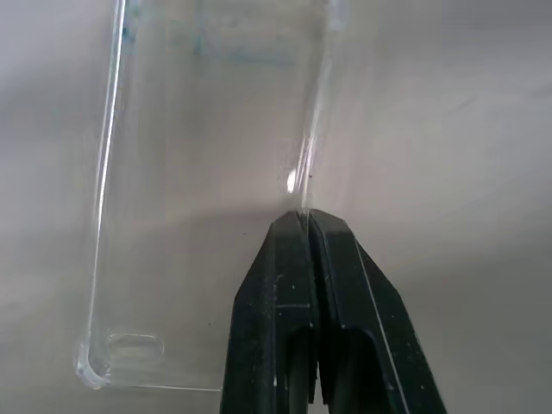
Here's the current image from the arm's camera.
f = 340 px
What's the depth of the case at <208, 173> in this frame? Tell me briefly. Roughly 10.3cm from the viewpoint.
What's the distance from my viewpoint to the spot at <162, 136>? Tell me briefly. Maybe 10.2cm.
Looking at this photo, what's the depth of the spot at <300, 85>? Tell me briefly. Somewhere near 9.8cm.
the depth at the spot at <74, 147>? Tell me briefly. Looks like 10.3cm.
